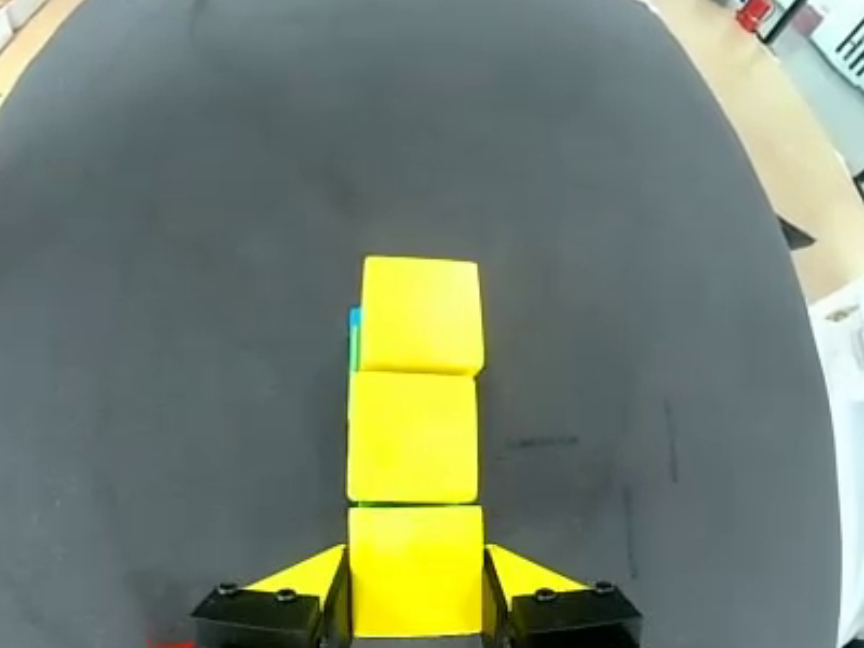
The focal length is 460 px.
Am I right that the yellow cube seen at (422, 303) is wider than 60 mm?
no

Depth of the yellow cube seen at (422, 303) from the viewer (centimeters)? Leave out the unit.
11.2

